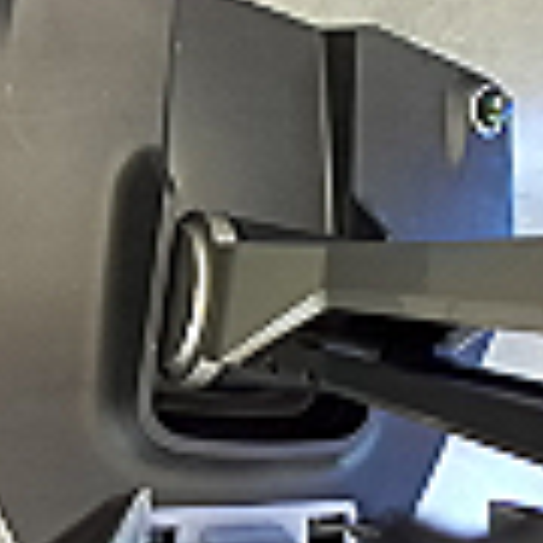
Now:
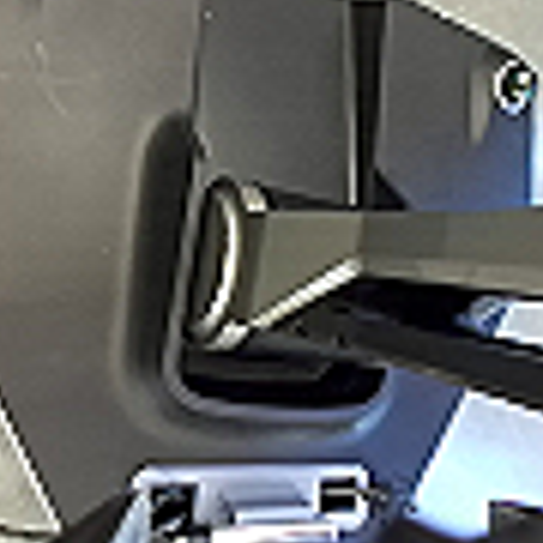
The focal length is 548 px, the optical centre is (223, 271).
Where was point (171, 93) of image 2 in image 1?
[141, 129]
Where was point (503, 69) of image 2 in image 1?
[478, 93]
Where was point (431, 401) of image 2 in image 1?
[420, 430]
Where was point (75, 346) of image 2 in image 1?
[45, 388]
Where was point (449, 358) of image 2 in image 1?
[422, 397]
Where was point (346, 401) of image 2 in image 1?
[331, 434]
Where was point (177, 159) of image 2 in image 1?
[147, 195]
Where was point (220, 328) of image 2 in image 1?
[193, 365]
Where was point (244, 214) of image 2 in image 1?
[213, 248]
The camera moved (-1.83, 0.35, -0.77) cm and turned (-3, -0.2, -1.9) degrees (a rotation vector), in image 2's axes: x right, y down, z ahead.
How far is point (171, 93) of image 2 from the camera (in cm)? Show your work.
In image 1: (141, 129)
Lens distortion: small
Corrected for the turn = (141, 129) rotated by (3, 0.2, 1.9) degrees = (147, 95)
Parallax in x = 147 - 171 = -24 px
Pixels from centre = 147 - 223 = -76 px
Depth = (focal length * move right - pixels from centre * move ahead) / parallax = (548 * (-1.83) - (-76) * (-0.77)) / (-24) = (-1002.84 - 58.52) / (-24) = -1061.36 / (-24) = 44.2 cm
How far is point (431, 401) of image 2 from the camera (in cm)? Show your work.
In image 1: (420, 430)
Lens distortion: small
Corrected for the turn = (420, 430) rotated by (3, 0.2, 1.9) degrees = (415, 406)
Parallax in x = 415 - 431 = -16 px
Pixels from centre = 415 - 223 = 192 px
Depth = (focal length * move right - pixels from centre * move ahead) / parallax = (548 * (-1.83) - 192 * (-0.77)) / (-16) = (-1002.84 - (-147.84)) / (-16) = -855 / (-16) = 53.4 cm
